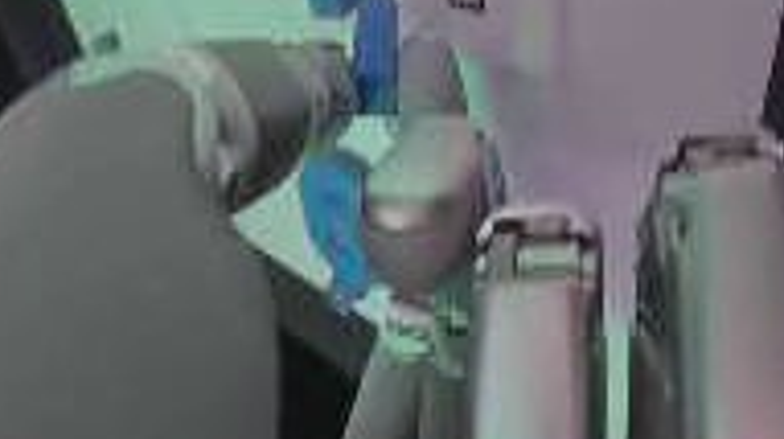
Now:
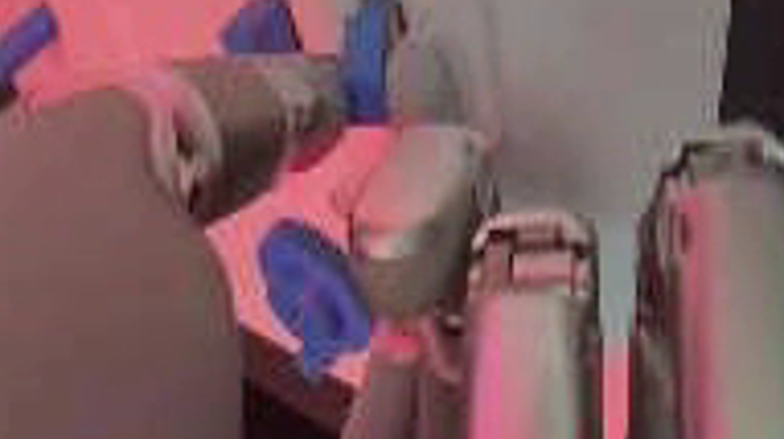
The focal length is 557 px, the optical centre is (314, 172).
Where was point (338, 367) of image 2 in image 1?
[365, 302]
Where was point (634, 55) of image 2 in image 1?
out of view
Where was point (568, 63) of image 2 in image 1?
out of view
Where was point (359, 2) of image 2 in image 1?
out of view
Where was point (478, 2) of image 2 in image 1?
out of view
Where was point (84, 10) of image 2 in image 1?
out of view
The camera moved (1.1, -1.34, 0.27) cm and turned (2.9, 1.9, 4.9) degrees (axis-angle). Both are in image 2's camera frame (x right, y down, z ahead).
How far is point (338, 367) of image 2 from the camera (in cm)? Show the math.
In image 1: (365, 302)
Lens distortion: too large to triangulate
Depth ≈ 29.0 cm
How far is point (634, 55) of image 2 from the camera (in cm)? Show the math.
In image 1: out of view, so can't triangulate
Depth ≈ 10.4 cm
